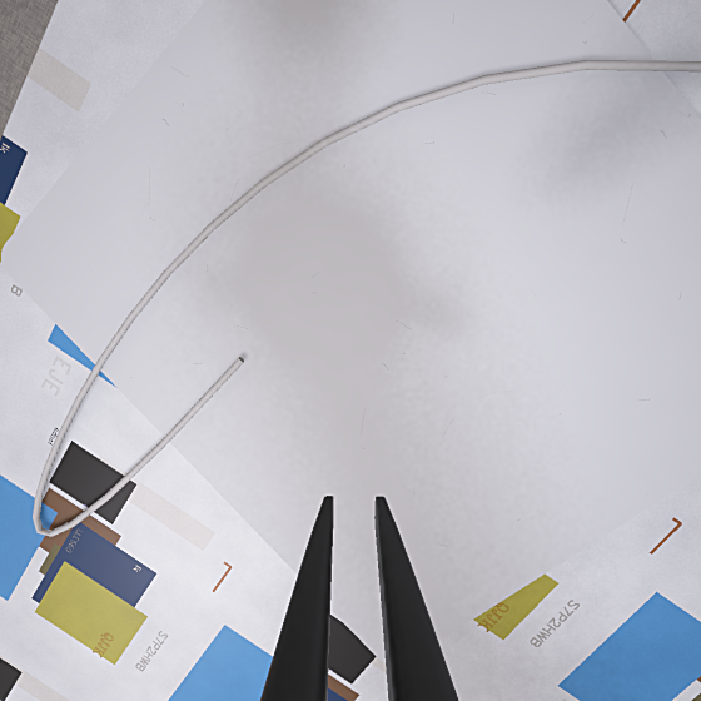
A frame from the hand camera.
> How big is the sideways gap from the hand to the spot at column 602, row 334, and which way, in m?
Right: 0.118 metres.
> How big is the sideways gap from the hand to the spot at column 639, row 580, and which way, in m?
Right: 0.150 metres.
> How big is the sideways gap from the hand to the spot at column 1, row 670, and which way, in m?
Left: 0.232 metres.
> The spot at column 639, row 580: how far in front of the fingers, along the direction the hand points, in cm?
Around 8.2 centimetres.
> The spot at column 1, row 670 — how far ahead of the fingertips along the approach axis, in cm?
Around 11.8 centimetres.
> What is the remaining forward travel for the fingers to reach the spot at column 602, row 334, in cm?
Around 10.3 centimetres.
